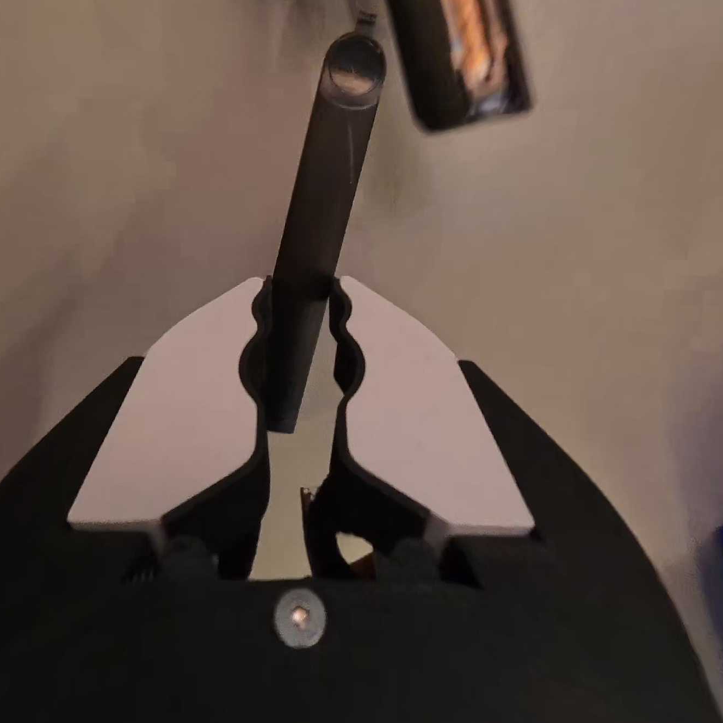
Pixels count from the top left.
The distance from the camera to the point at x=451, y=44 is 139 millimetres.
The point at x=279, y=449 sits 224 millimetres from the camera.
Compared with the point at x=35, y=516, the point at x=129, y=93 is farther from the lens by 127 millimetres.
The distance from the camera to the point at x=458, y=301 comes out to 228 millimetres.
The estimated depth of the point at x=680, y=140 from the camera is 234 millimetres.
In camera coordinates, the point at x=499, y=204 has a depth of 224 millimetres.
